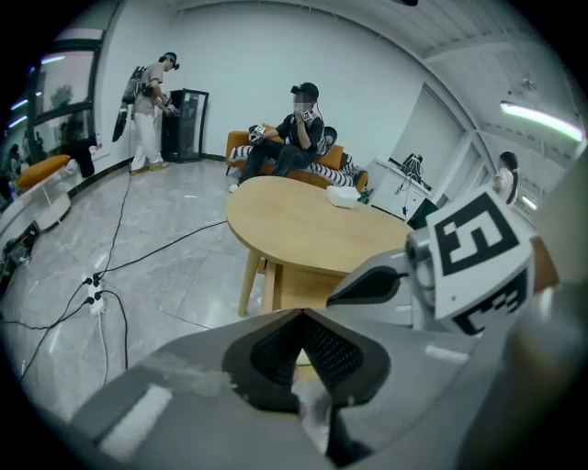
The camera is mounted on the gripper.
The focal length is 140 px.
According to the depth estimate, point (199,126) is 143cm from the camera.
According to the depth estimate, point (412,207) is 189cm from the camera.
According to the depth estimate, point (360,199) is 205cm from the camera.
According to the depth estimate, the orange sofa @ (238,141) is 132cm from the camera.
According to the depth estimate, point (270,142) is 119cm from the camera.
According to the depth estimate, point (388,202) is 188cm from the camera.
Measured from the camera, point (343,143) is 178cm away.
